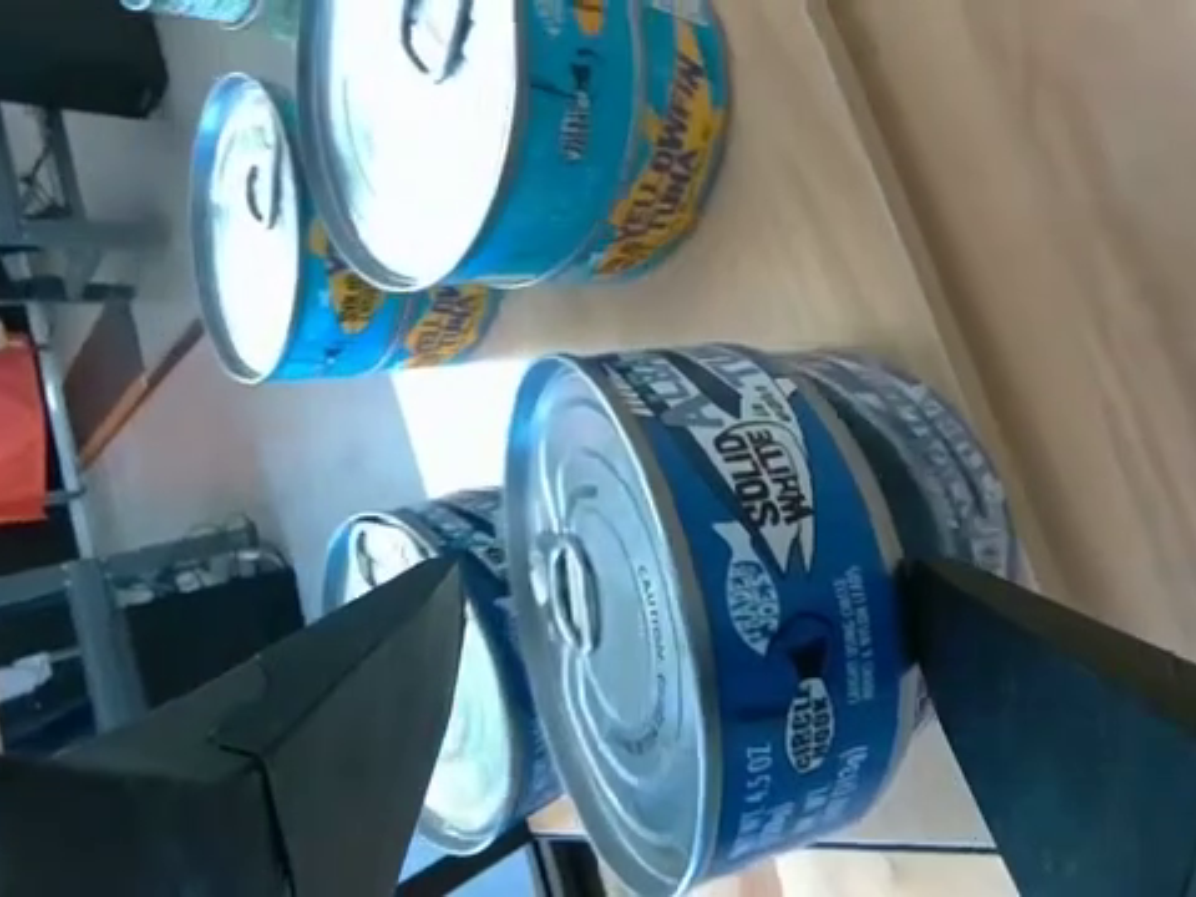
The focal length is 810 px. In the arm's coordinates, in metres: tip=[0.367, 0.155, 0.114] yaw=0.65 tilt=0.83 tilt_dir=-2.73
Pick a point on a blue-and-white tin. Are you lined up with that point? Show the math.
Blue-and-white tin: at (514, 115)
Where the gripper would land if lowered straight down: (697, 597)
Gap right in the image ≈ -0.051 m
Gap up in the image ≈ 0.073 m
Image right, in the arm's axes = (cos(yaw), sin(yaw)) = (cos(0.65), sin(0.65)) = (0.796, 0.605)
Image up, in the arm's axes = (-sin(yaw), cos(yaw)) = (-0.605, 0.796)
Move = gap right × image right + gap up × image up = -0.051 × (0.796, 0.605) + 0.073 × (-0.605, 0.796) = (-0.085, 0.027) m
Target = tip + move = (0.367, 0.155) + (-0.085, 0.027) = (0.282, 0.182) m
Length of the move = √((-0.085)² + 0.027²) = 0.089 m
Lined up (within 0.02 m)? 0.089 ≥ 0.02, so no
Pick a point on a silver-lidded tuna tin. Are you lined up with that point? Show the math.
Silver-lidded tuna tin: at (494, 783)
Where the gripper would land if lowered straight down: (697, 597)
Gap right in the image ≈ -0.067 m
Gap up in the image ≈ -0.062 m
Image right, in the arm's axes = (cos(yaw), sin(yaw)) = (cos(0.65), sin(0.65)) = (0.796, 0.605)
Image up, in the arm's axes = (-sin(yaw), cos(yaw)) = (-0.605, 0.796)
Move = gap right × image right + gap up × image up = -0.067 × (0.796, 0.605) + (-0.062) × (-0.605, 0.796) = (-0.016, -0.090) m
Target = tip + move = (0.367, 0.155) + (-0.016, -0.090) = (0.351, 0.065) m
Length of the move = √((-0.016)² + (-0.090)²) = 0.091 m
Lined up (within 0.02 m)? 0.091 ≥ 0.02, so no
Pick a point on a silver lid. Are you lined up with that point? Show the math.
Silver lid: at (245, 173)
Where the gripper would land if lowered straight down: (697, 597)
Gap right in the image ≈ -0.166 m
Gap up in the image ≈ 0.077 m
Image right, in the arm's axes = (cos(yaw), sin(yaw)) = (cos(0.65), sin(0.65)) = (0.796, 0.605)
Image up, in the arm's axes = (-sin(yaw), cos(yaw)) = (-0.605, 0.796)
Move = gap right × image right + gap up × image up = -0.166 × (0.796, 0.605) + 0.077 × (-0.605, 0.796) = (-0.179, -0.039) m
Target = tip + move = (0.367, 0.155) + (-0.179, -0.039) = (0.188, 0.116) m
Length of the move = √((-0.179)² + (-0.039)²) = 0.183 m
Lined up (within 0.02 m)? 0.183 ≥ 0.02, so no
